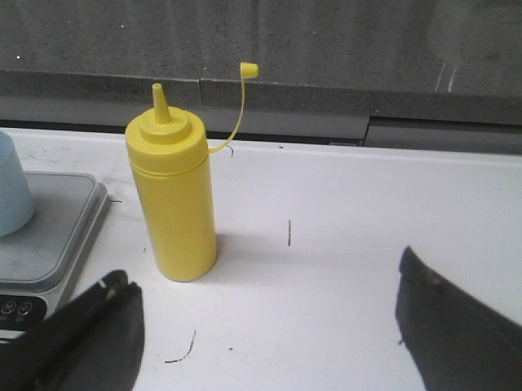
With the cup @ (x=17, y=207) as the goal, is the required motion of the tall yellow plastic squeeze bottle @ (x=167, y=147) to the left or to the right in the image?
left
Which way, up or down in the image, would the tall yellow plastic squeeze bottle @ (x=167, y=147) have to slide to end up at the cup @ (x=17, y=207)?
down
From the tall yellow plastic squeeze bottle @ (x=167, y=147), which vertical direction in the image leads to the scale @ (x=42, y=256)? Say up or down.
down
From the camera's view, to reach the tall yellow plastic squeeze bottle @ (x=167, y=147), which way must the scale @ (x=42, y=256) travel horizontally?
right
